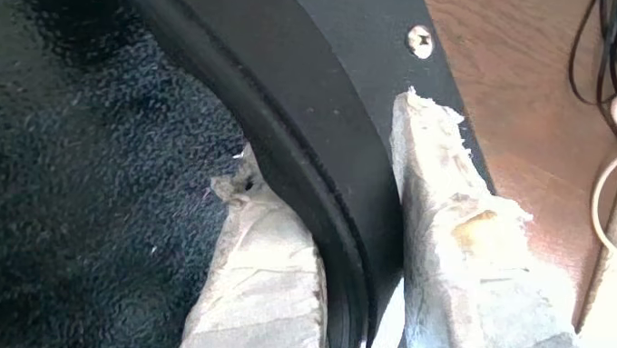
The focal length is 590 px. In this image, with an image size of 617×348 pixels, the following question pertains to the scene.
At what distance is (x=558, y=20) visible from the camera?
56.3cm

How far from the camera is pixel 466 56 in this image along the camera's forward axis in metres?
0.515

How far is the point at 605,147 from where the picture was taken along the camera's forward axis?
2.063 feet

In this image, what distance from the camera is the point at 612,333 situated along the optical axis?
682 millimetres

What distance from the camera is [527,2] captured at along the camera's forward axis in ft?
1.767

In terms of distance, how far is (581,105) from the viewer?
0.600 meters

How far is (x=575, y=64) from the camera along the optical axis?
1.917 feet

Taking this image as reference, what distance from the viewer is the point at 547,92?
57.3 centimetres

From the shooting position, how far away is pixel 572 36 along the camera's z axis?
0.577 meters
